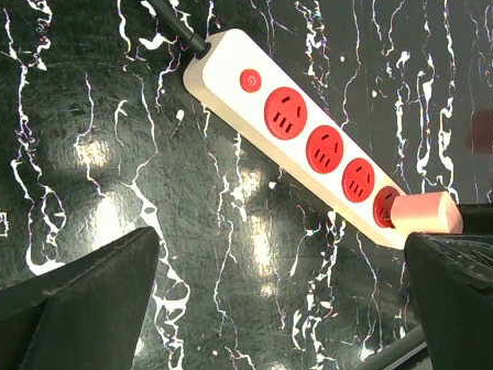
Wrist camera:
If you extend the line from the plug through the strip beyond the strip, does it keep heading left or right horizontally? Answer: left
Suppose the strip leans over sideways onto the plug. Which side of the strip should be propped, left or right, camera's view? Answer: right
